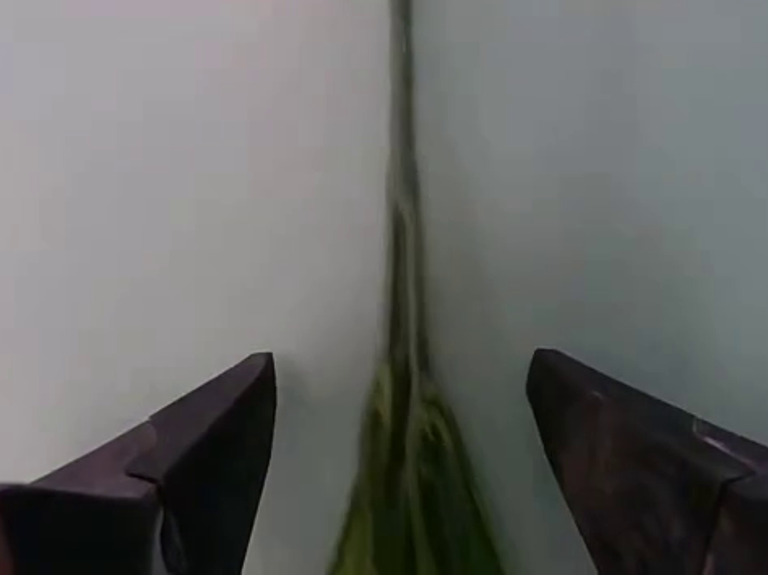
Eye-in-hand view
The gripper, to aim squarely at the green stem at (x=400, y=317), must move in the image up.
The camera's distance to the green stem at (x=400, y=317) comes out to eleven centimetres.
